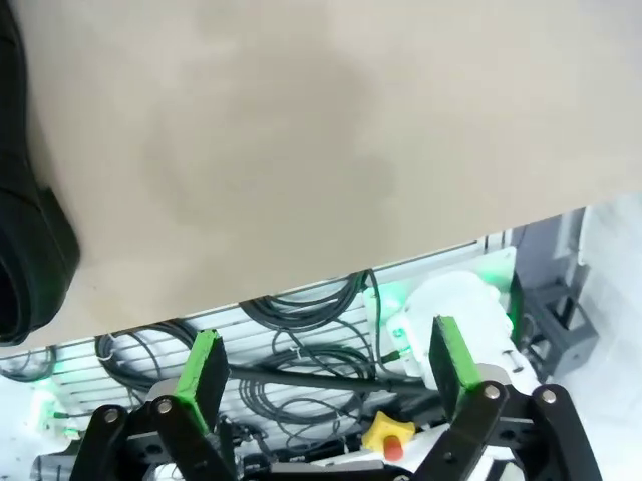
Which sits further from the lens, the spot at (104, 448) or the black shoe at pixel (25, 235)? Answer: black shoe at pixel (25, 235)
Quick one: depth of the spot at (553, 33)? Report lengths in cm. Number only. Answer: 20.6
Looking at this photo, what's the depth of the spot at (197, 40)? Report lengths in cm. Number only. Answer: 18.6
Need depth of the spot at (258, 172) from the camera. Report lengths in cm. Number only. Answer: 24.1
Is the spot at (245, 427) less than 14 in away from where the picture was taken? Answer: No.
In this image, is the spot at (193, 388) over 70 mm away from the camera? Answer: Yes.
